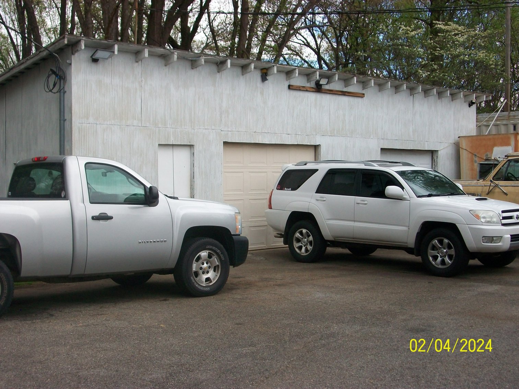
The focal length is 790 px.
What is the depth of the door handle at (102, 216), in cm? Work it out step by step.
Endpoints: (91, 216), (113, 216)
Physical size: about 25.2 cm
Size in the image = 113 - 91 = 22 px
Depth = focal length * physical size / size in the image = 790 * 25.2 / 22 = 904.9 cm
